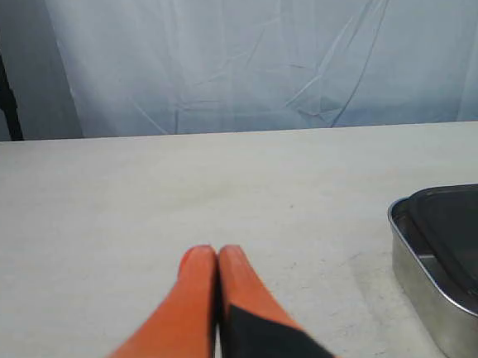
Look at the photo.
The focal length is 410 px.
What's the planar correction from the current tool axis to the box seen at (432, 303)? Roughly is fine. The gripper should go 6 in to the right and 5 in down.
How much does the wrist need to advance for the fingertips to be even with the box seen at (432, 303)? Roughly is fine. Still 6 in.
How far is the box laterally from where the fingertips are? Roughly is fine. 6 in to the right, roughly.
